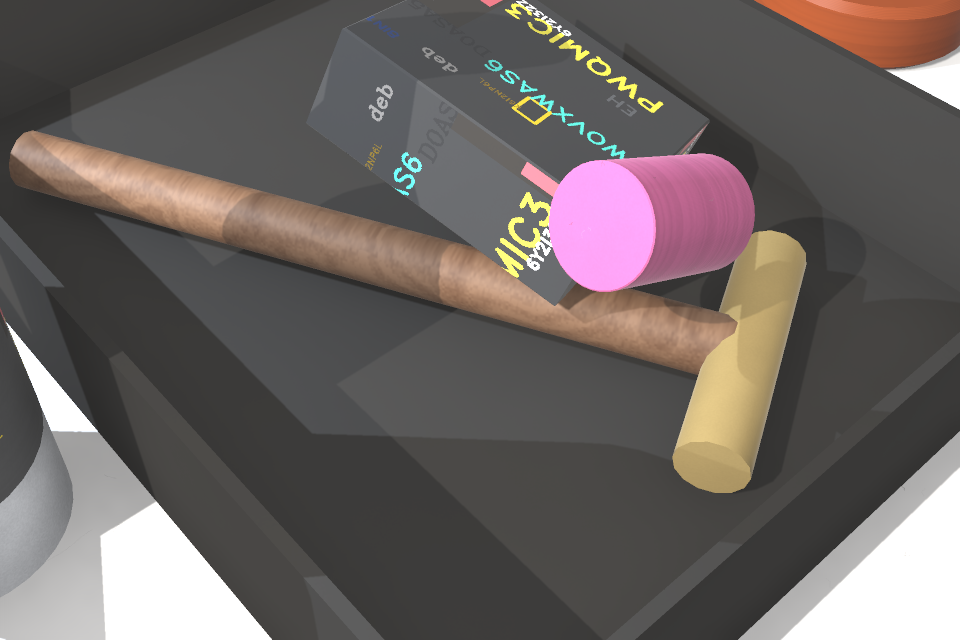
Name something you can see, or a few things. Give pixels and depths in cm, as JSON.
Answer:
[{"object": "box", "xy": [491, 118], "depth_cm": 41.4}, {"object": "hammer", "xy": [479, 286], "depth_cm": 44.4}]

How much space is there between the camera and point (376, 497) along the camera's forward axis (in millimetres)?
403

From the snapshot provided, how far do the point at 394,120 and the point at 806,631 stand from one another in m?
0.224

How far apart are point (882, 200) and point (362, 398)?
22.8 cm

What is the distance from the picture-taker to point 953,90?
0.572 m

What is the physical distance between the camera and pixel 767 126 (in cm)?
51.0

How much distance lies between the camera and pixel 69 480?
0.405 metres

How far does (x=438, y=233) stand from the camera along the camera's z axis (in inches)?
19.45

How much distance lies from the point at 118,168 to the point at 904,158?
12.44 inches

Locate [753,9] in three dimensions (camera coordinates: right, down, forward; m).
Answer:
(0.113, -0.128, 0.484)

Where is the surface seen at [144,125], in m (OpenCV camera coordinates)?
(-0.155, -0.090, 0.541)

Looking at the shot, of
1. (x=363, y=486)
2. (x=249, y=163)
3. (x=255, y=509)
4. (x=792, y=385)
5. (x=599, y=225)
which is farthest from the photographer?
(x=249, y=163)

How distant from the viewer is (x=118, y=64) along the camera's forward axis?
0.570 metres

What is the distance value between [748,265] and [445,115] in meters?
0.131

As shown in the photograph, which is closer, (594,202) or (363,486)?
(594,202)

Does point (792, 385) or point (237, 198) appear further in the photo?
point (237, 198)

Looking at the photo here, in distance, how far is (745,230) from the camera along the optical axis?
39.0 centimetres

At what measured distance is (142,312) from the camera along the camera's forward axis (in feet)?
1.513
